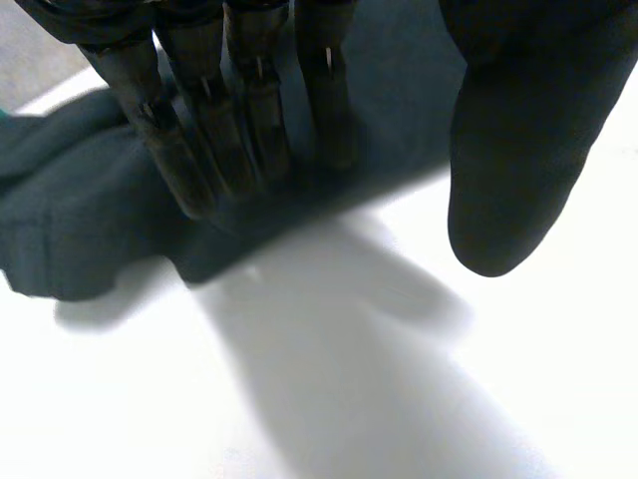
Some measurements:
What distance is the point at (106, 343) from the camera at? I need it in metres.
approx. 0.307m
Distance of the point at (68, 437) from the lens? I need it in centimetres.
approx. 27.6cm
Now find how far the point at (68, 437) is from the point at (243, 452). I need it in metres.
approx. 0.136m
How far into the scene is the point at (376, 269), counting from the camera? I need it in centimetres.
approx. 28.2cm
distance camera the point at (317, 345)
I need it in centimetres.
approx. 26.6cm
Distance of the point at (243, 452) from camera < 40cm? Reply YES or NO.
YES
